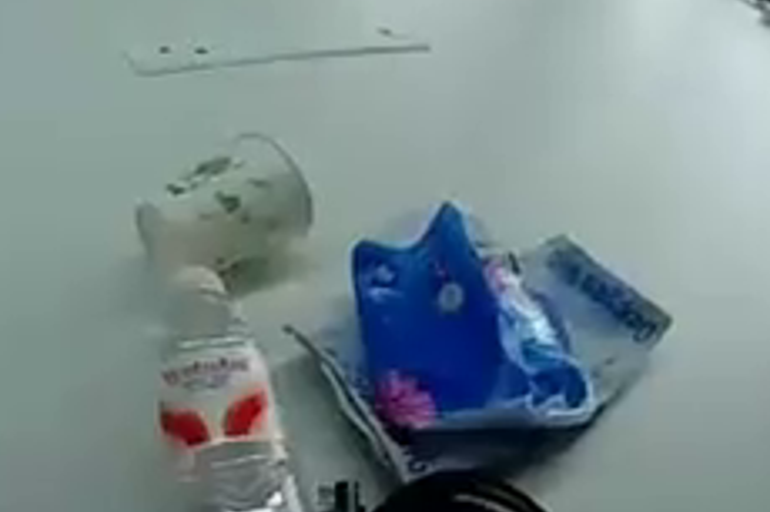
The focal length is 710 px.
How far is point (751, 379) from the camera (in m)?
0.436
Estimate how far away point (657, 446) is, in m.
0.379
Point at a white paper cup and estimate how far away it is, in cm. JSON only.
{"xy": [236, 209], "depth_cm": 36.3}
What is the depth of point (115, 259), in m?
0.388
